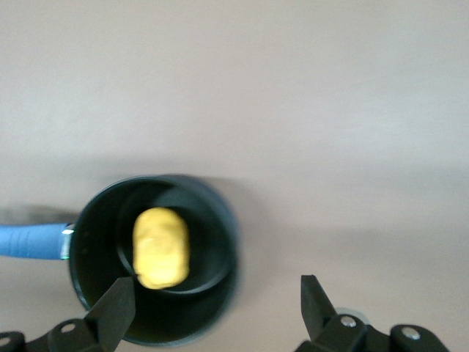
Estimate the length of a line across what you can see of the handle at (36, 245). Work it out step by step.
Physical span: about 3.2 cm
Opposite edges: (36, 225), (36, 258)
Span in the image = 258 - 225 = 33 px
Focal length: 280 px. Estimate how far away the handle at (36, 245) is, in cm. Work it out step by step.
Depth = focal length * physical span / span in the image = 280 * 3.2 / 33 = 27.2 cm
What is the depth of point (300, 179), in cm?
33.2
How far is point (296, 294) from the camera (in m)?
0.346
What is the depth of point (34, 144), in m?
0.349
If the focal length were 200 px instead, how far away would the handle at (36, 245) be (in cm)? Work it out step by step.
Depth = focal length * physical span / span in the image = 200 * 3.2 / 33 = 19.4 cm
